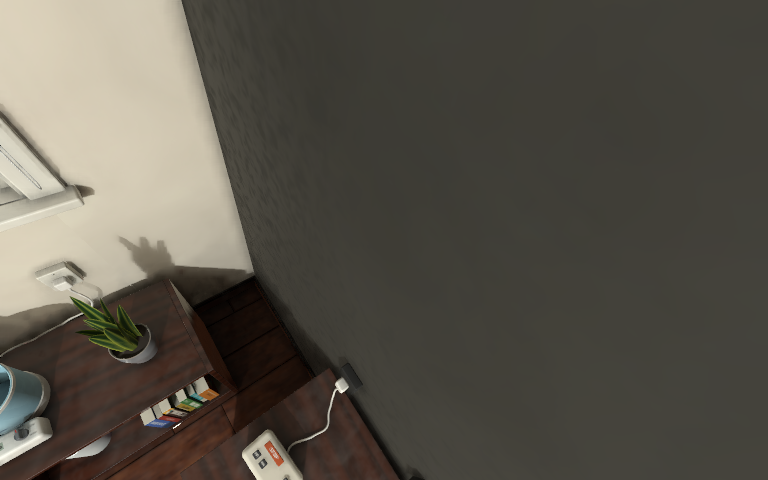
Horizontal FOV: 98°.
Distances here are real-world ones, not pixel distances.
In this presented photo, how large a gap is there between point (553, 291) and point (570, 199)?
71 millimetres

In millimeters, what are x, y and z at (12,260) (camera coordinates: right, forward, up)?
(-906, 813, -50)

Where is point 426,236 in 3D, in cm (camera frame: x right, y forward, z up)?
(4.1, 32.3, 0.3)

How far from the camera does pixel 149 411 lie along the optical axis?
3.617 feet

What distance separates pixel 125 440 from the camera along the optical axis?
3.996 ft

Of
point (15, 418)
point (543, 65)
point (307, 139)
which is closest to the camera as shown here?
point (543, 65)

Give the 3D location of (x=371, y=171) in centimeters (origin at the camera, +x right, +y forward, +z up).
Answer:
(-1.3, 35.1, 7.2)

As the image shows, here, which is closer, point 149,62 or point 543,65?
point 543,65

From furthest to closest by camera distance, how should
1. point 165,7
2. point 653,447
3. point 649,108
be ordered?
point 165,7 → point 653,447 → point 649,108

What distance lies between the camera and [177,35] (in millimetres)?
661

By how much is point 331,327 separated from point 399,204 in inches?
22.00

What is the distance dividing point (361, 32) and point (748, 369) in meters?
0.320

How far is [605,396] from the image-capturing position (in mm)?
234

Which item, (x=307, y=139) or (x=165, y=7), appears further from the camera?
(x=165, y=7)

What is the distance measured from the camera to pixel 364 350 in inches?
26.44

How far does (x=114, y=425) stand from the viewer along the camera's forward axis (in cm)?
90.7

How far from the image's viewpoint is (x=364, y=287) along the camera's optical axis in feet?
1.696

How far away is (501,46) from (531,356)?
0.762 feet

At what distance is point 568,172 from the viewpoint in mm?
186

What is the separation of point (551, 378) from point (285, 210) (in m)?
0.561

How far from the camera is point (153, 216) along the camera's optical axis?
0.973 m

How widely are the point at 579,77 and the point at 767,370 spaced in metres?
0.161

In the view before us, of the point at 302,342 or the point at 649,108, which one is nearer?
the point at 649,108
